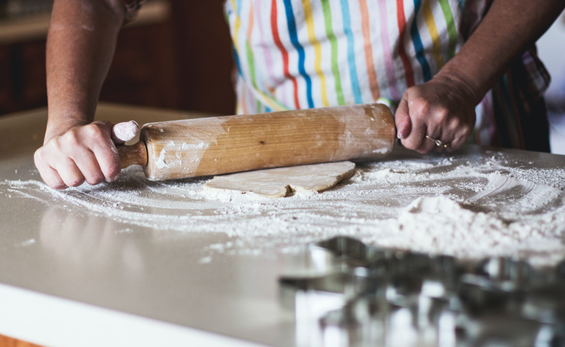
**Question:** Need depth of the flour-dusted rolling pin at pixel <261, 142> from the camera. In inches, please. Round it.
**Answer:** 31 inches.

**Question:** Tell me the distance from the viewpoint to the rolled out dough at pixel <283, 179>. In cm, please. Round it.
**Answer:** Roughly 76 centimeters.

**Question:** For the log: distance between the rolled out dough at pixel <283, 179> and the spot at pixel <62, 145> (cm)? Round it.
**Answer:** Looks like 23 centimeters.

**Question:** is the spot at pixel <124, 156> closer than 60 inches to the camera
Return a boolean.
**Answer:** True

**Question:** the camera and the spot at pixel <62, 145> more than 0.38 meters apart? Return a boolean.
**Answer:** True

